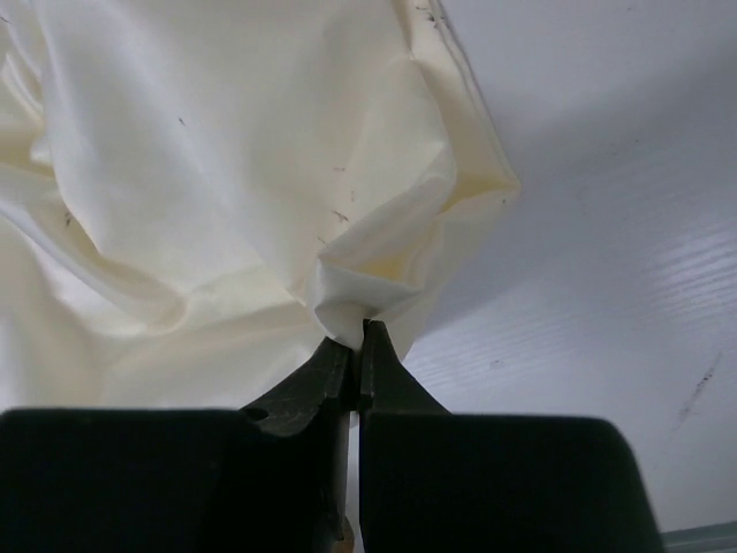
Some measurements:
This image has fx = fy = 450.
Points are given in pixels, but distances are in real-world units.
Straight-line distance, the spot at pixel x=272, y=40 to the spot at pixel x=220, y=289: 5 inches.
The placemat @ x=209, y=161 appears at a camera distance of 8 inches.
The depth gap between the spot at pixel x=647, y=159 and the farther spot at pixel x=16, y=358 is 4 inches.
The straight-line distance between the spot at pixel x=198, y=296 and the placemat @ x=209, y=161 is 3 inches.
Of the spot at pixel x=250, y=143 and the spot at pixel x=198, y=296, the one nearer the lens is the spot at pixel x=250, y=143.
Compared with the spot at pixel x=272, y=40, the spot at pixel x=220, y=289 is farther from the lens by 2 inches.
